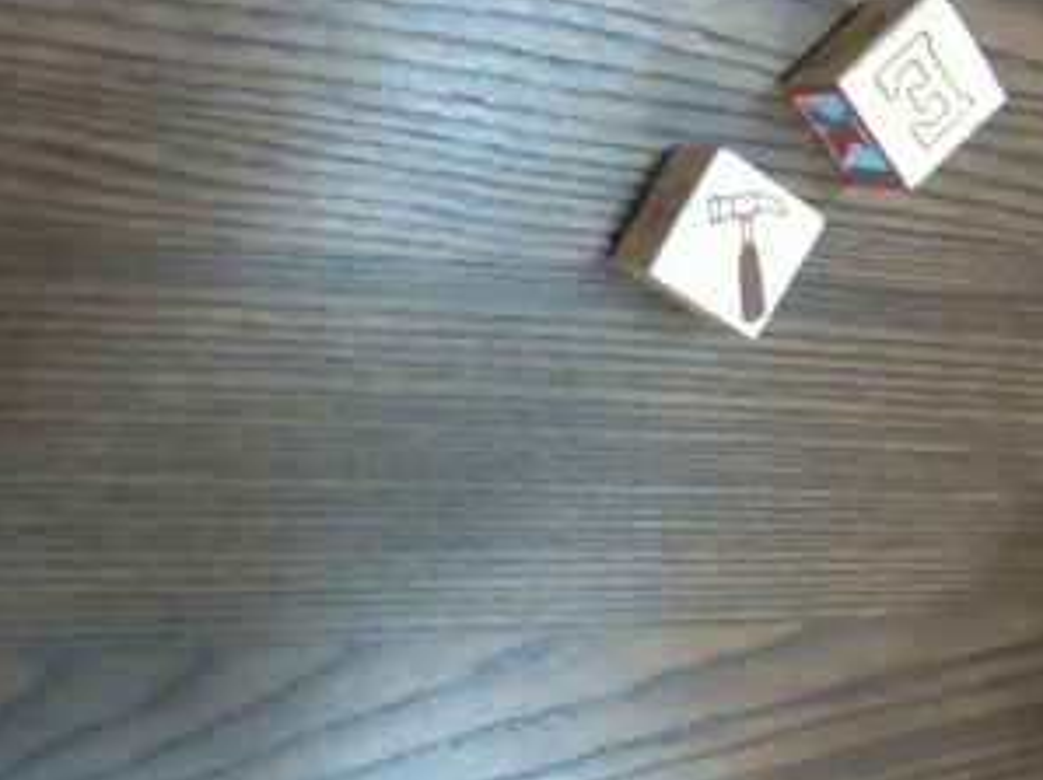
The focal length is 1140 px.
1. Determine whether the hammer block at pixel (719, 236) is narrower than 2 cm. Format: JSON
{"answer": false}
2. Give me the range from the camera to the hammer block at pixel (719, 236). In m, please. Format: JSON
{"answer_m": 0.237}
